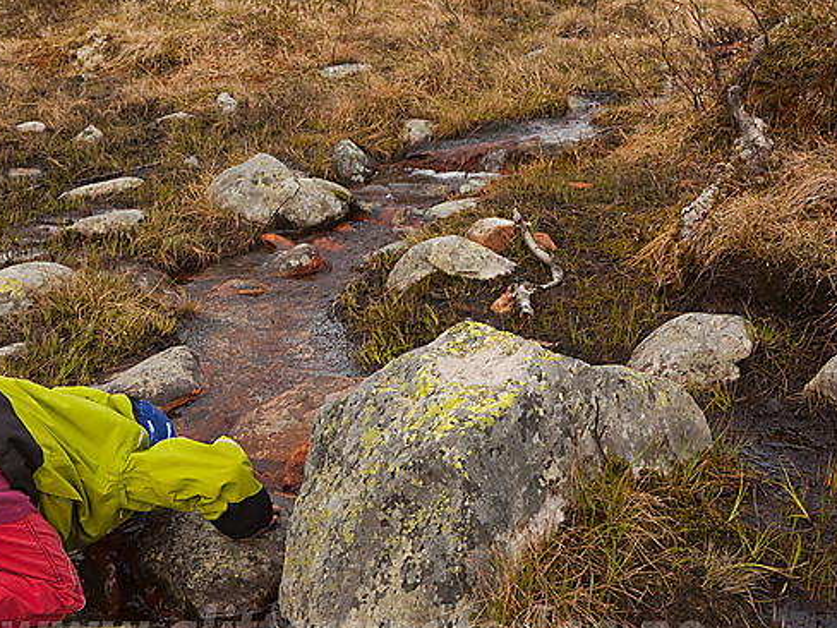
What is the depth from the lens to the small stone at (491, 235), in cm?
570.7
